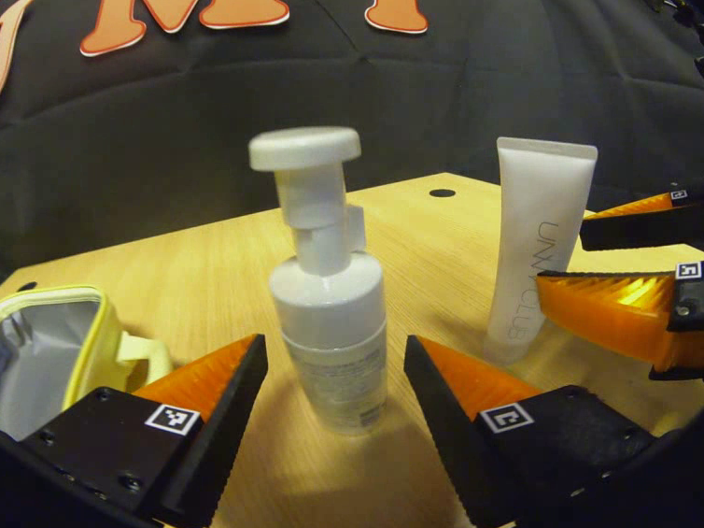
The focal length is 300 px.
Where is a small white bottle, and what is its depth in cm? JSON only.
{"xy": [328, 281], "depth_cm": 10.3}
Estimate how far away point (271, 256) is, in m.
0.39
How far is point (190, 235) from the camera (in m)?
0.51
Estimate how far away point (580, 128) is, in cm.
87.8
